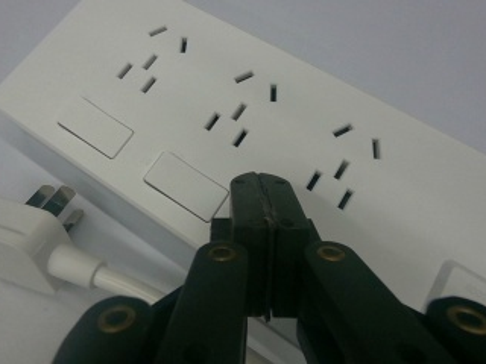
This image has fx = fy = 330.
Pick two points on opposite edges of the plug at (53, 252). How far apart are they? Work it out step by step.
Actual size ≈ 3.9 cm
Edges: (50, 293), (59, 189)
Size in pixels = √((59 - 50)² + (293 - 189)²) = 104 px
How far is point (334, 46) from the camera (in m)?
0.165
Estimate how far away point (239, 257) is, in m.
0.070
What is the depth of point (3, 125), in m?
0.160
